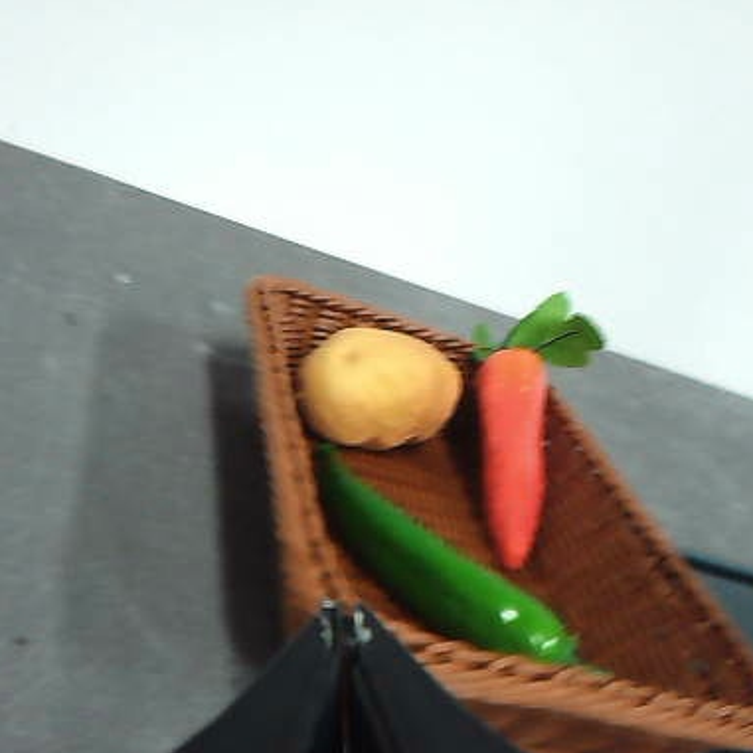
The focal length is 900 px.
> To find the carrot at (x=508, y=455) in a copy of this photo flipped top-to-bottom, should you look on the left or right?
right
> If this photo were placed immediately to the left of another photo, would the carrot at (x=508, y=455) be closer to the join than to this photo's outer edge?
yes
